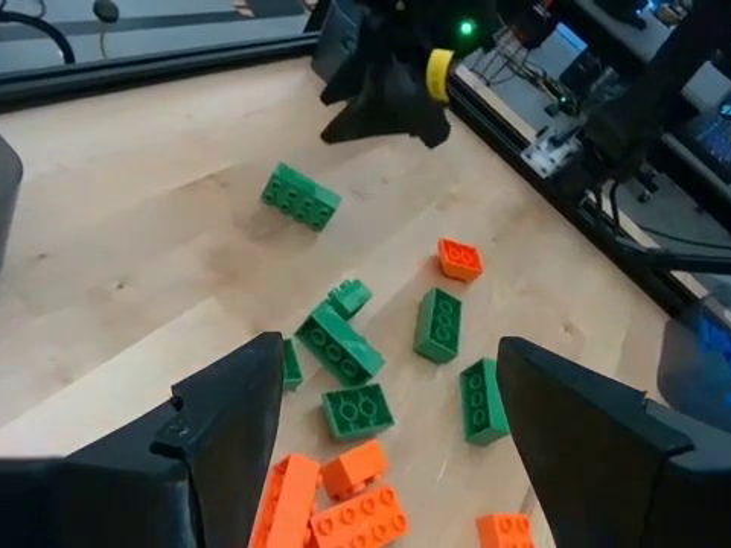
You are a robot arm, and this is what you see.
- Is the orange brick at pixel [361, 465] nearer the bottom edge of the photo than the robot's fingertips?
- yes
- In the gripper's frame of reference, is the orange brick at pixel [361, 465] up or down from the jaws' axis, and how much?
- 6.3 inches down
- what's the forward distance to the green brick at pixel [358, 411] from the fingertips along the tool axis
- 7.7 inches
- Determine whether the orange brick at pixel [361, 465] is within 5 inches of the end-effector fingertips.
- no
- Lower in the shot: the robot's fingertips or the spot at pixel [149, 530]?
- the spot at pixel [149, 530]
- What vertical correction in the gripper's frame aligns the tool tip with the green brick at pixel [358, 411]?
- 5.9 inches down
